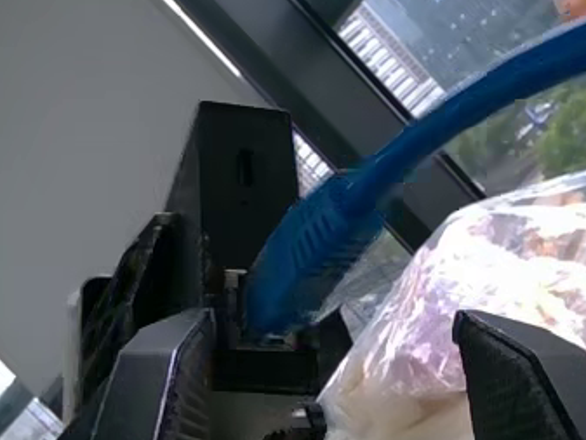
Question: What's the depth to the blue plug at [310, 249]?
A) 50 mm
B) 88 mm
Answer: B)

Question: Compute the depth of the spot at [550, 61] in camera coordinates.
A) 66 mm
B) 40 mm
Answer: A)

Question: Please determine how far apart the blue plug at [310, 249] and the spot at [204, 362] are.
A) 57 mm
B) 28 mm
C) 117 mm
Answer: B)

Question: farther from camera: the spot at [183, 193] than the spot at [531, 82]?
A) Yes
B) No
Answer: A)

